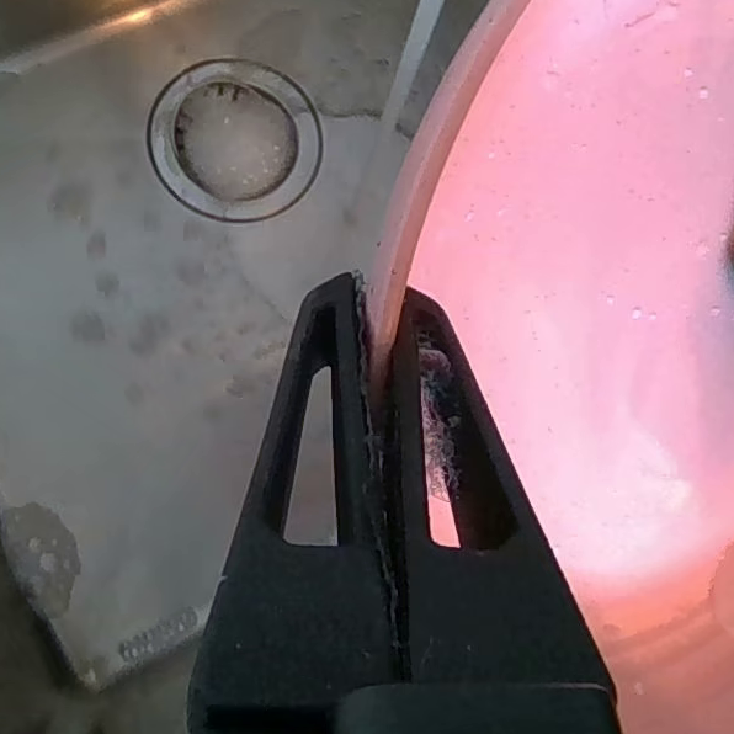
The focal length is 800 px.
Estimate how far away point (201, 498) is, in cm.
48.5
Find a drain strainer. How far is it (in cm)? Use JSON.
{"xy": [235, 125], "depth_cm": 54.3}
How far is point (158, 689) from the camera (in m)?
0.46
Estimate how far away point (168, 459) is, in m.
0.49
